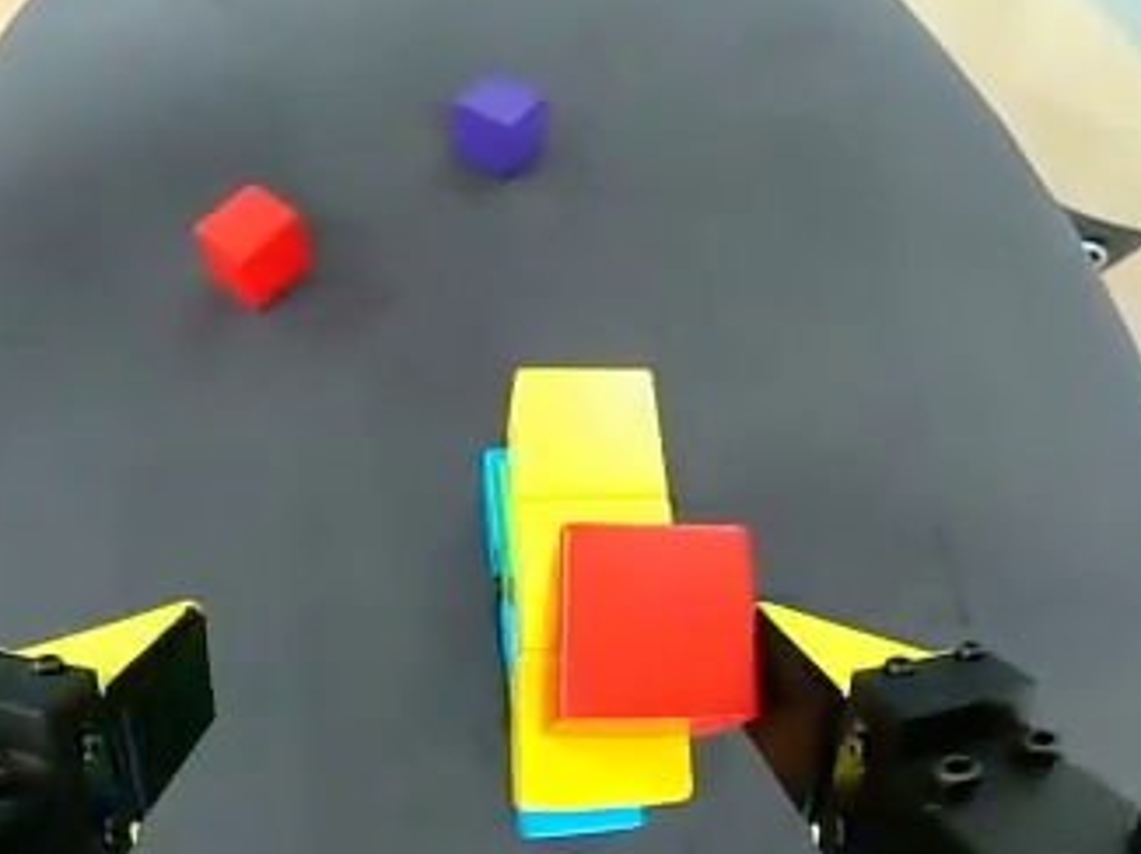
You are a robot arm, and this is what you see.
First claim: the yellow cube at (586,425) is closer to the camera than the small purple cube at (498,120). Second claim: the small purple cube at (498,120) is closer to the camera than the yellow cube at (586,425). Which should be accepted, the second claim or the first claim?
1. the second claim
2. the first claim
2
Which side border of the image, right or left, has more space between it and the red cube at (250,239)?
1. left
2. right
2
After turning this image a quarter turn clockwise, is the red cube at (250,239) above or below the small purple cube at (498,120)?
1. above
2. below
1
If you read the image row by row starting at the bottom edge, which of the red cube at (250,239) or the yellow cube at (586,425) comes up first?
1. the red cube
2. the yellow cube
2
